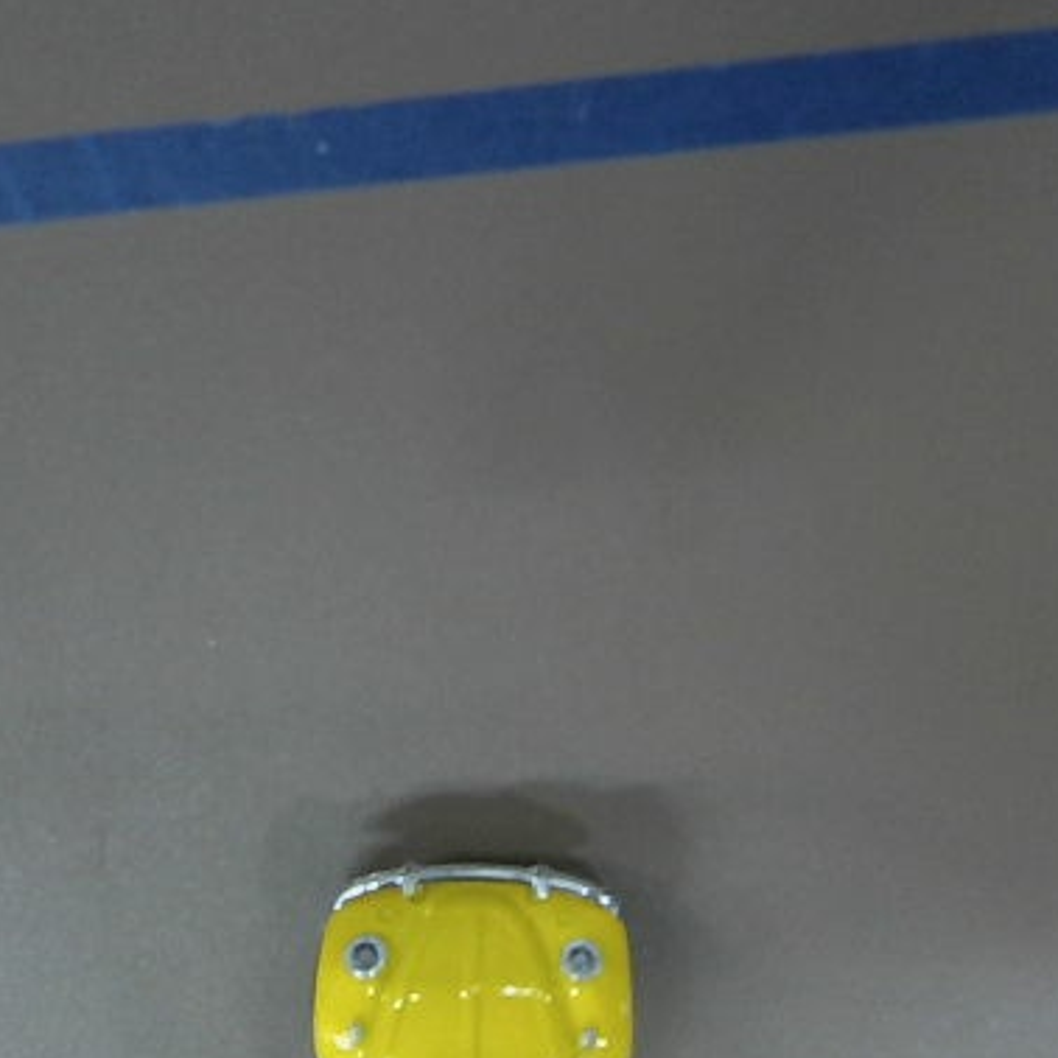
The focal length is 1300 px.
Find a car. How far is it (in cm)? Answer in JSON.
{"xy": [474, 981], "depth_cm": 18.9}
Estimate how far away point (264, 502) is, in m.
0.18
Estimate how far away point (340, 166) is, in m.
0.17
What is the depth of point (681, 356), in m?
0.18
